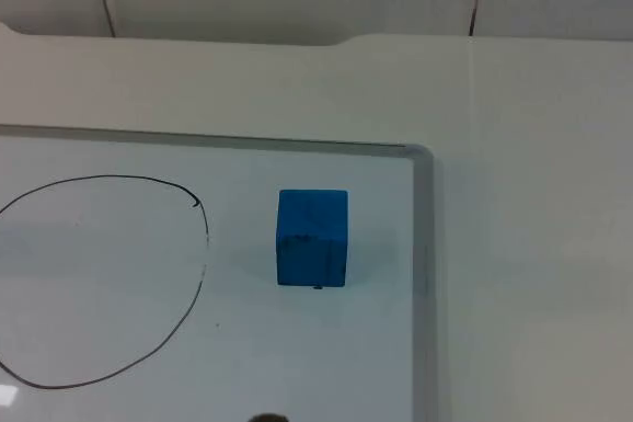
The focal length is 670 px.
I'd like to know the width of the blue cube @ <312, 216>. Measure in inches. 1.9 in.
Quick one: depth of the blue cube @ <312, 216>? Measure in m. 0.458 m.
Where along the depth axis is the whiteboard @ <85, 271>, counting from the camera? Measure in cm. 49.7 cm.
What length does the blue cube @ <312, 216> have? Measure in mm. 68 mm.
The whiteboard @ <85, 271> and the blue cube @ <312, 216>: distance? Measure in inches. 7.0 in.
